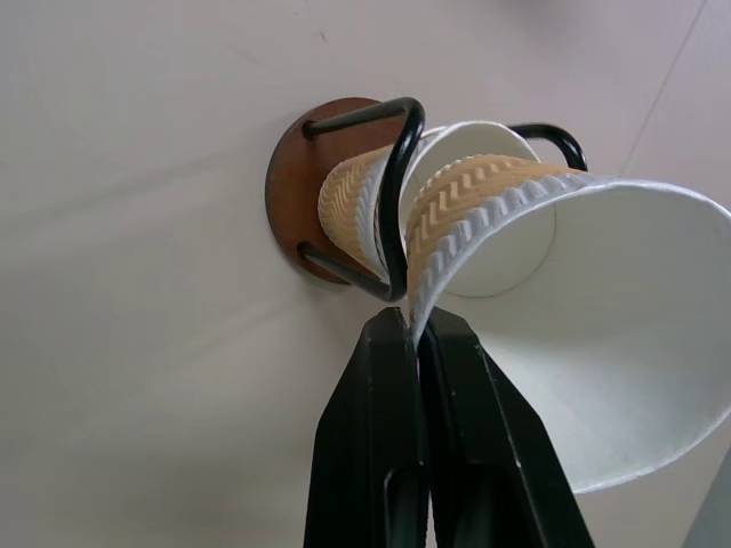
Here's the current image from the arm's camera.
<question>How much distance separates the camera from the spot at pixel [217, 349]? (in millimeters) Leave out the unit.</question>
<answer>256</answer>
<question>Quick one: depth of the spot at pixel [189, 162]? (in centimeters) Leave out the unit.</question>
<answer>23.3</answer>
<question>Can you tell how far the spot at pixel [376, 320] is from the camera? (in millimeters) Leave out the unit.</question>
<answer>85</answer>
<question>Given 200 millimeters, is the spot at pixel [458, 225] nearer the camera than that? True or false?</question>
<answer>true</answer>
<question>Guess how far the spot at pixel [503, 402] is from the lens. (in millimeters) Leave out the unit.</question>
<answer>66</answer>
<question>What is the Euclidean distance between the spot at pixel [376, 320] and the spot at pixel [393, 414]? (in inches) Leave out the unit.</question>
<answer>1.0</answer>
